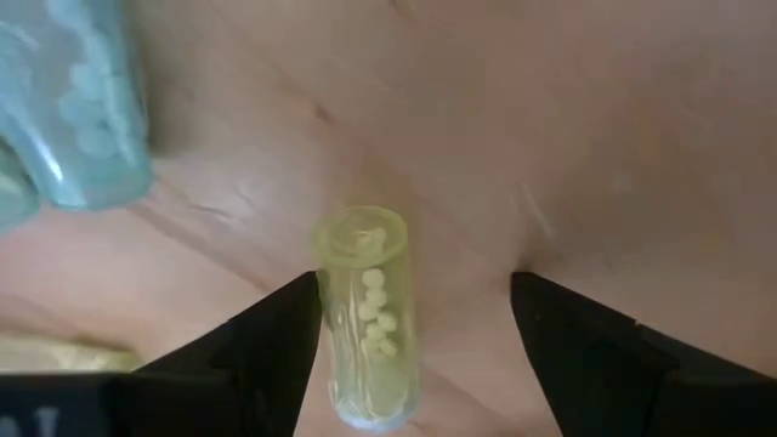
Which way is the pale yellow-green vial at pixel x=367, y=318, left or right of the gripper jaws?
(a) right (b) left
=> (b)
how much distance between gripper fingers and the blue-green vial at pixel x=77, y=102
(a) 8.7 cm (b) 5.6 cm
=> (a)
